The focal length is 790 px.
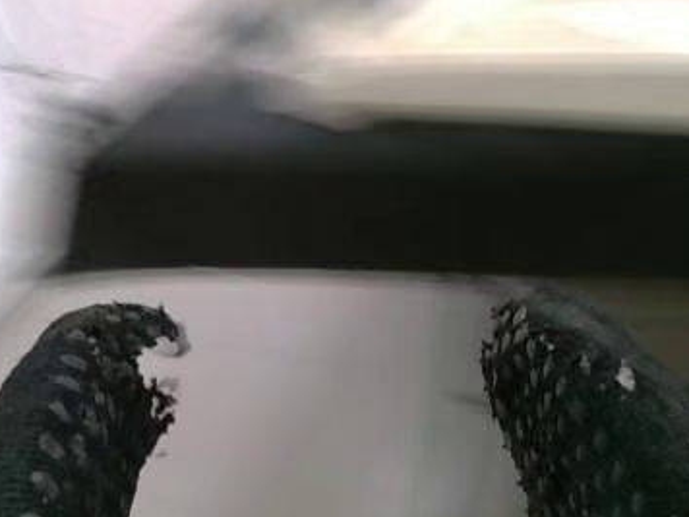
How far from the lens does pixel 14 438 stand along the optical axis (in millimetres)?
64

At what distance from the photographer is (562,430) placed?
0.079 meters

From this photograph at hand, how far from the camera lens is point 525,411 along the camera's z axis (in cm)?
8.6

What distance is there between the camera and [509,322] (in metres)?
0.096

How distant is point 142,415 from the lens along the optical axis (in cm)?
8.2

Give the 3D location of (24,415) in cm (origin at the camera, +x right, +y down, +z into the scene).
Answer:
(-2.9, 1.4, 6.6)

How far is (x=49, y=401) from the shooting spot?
0.069 meters

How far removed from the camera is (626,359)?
7.9cm

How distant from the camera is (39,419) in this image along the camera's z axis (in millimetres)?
66

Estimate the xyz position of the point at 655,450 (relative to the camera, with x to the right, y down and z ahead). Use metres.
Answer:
(0.026, 0.016, 0.068)

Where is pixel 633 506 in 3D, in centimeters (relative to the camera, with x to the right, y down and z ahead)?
(2.4, 2.1, 6.7)

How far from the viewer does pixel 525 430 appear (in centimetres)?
8.6
